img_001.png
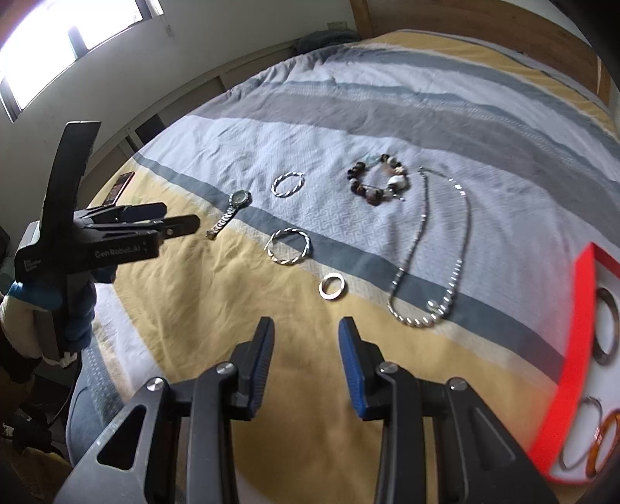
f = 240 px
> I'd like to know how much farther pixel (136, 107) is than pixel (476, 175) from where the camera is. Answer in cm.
57.9
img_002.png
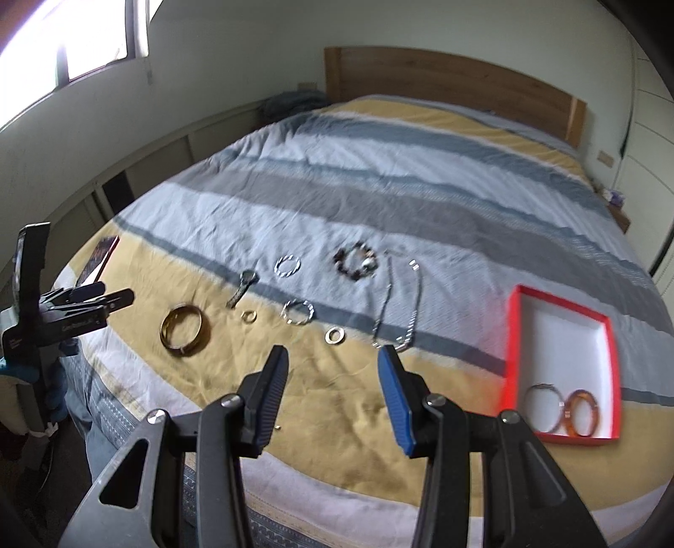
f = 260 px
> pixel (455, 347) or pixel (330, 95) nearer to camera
pixel (455, 347)
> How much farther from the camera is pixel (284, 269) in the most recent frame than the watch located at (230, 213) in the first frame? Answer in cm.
12.2
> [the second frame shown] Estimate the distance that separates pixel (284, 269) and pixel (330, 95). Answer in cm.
177.9
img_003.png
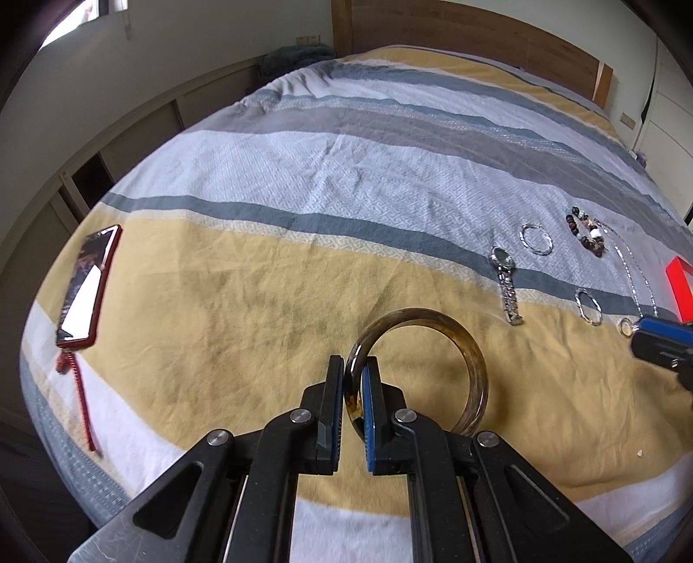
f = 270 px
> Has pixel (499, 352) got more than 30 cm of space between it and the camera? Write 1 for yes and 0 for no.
0
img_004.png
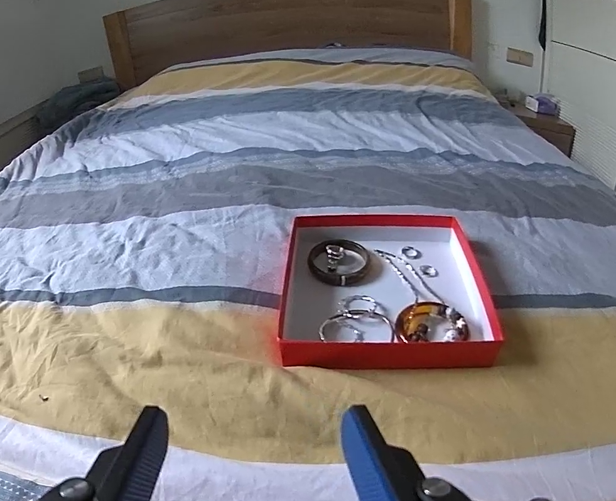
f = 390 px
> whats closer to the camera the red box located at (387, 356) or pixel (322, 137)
red box located at (387, 356)
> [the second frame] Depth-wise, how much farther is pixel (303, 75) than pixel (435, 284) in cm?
116.3
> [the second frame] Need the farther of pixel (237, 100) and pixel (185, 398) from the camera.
pixel (237, 100)
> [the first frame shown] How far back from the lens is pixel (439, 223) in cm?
18.4
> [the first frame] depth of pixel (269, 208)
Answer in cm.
25.1
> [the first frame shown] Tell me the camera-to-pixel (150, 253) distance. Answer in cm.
13.8
